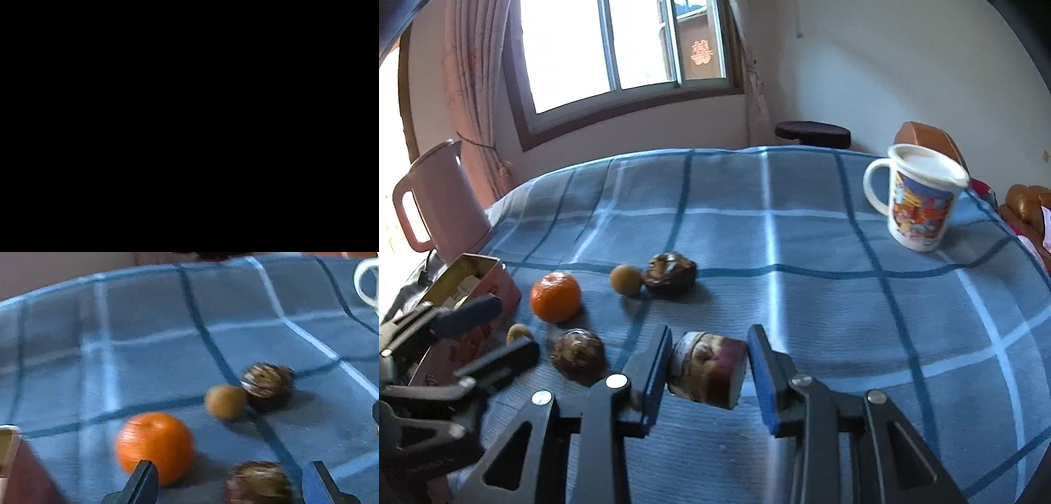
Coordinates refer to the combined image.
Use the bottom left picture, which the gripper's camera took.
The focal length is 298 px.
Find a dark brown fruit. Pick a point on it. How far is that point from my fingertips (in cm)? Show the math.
Where the fingertips would meet: at (227, 466), depth ≈ 13.1 cm
Dark brown fruit: at (258, 492), depth ≈ 14.5 cm
Forward = object depth − fingertip depth = 14.5 − 13.1 = 1.4 cm
Right of the fingertips ≈ 1.6 cm
Down from the fingertips ≈ 1.8 cm
Straight-line distance = √(forward² + right² + down²) = √(1.4² + 1.6² + 1.8²) = 2.8 cm
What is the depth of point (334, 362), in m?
0.27
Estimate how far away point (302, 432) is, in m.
0.21
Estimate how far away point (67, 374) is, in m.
0.26
